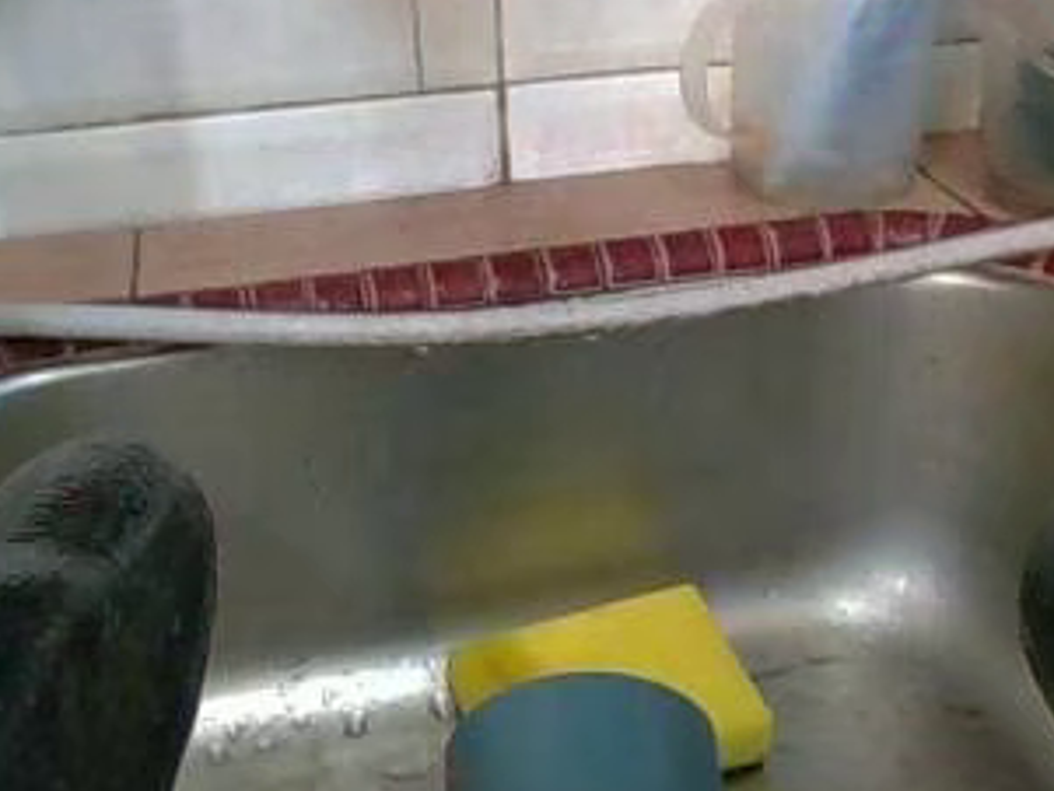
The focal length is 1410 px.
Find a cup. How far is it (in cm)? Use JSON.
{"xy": [828, 47], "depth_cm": 45.5}
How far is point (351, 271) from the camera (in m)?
0.451
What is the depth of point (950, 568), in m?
0.498
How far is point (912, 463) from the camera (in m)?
0.486
